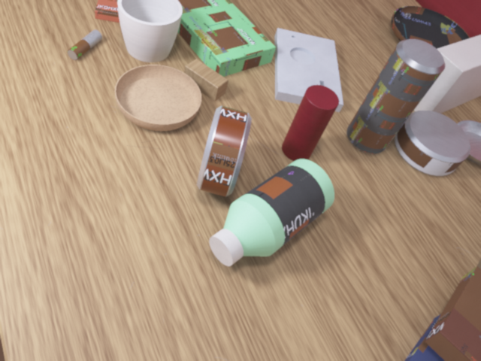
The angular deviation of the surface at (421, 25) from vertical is 90°.
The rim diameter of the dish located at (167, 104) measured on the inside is 4 inches.
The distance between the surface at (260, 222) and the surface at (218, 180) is 2 inches.
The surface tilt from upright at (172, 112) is 90°.
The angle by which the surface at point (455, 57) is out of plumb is 90°.
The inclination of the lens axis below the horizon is 52°.
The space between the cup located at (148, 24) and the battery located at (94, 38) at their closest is 1 inch.
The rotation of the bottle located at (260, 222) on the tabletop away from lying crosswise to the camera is 43°.
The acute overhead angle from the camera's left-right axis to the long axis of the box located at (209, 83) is 36°.
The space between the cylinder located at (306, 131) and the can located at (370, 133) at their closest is 2 inches.
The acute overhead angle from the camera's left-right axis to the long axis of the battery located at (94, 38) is 66°.
